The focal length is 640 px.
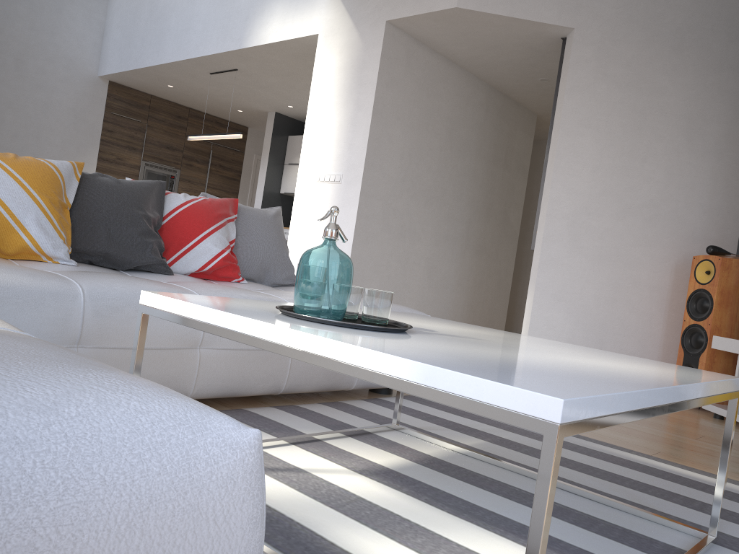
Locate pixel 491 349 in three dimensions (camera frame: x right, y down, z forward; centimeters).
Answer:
(27, 16, 139)

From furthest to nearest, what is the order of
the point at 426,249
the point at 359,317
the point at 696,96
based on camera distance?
the point at 426,249
the point at 696,96
the point at 359,317

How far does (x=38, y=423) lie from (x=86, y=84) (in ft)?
28.1

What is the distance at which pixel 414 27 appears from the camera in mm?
4972

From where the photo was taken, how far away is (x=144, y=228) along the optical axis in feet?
8.51

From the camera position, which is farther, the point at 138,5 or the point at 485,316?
the point at 138,5

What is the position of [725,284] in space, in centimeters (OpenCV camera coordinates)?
(230, 5, 414)

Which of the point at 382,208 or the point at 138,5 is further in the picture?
the point at 138,5

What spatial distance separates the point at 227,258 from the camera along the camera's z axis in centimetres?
288

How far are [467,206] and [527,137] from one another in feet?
4.22

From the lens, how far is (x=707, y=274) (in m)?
4.25

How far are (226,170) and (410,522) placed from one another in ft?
28.8

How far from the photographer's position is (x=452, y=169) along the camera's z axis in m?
5.80

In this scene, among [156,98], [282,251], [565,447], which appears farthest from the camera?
[156,98]

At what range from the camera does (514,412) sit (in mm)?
879

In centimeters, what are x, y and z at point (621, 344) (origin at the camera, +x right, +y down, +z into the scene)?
(181, 49, 460)

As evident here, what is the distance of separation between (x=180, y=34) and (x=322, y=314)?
252 inches

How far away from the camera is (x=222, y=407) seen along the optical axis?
7.71 feet

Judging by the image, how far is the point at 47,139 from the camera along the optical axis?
7.73 m

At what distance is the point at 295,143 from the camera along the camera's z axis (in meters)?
8.65

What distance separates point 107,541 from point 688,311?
4.50 metres

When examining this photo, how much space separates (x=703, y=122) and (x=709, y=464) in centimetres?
292

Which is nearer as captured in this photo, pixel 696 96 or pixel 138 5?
pixel 696 96
